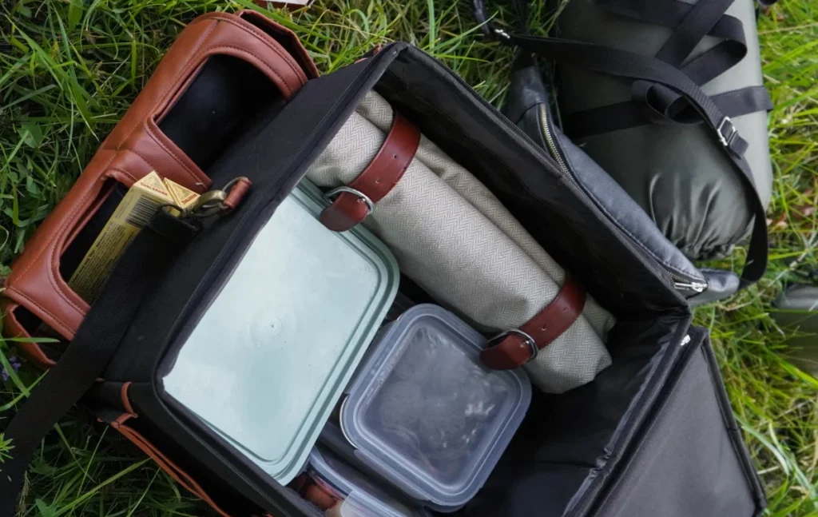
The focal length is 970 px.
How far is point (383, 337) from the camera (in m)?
0.83
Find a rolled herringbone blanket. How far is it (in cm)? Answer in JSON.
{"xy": [466, 246], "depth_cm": 77.5}
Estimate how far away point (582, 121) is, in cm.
90.7
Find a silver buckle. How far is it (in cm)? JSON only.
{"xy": [520, 334], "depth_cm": 80.0}
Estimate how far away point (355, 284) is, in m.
0.81
